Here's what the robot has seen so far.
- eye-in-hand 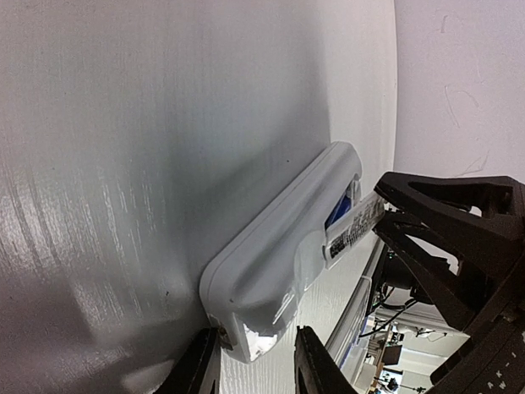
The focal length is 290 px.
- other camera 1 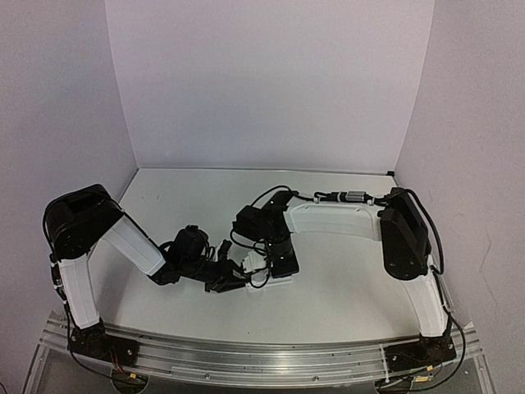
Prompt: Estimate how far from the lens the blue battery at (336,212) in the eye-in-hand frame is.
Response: 13.4cm

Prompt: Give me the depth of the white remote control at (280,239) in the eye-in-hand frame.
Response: 10.1cm

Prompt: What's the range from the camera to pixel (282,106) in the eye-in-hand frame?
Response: 11.7cm

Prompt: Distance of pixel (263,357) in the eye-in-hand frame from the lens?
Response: 14.2cm

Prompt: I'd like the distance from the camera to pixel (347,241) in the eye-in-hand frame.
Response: 13.4cm

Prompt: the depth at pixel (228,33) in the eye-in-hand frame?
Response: 8.0cm

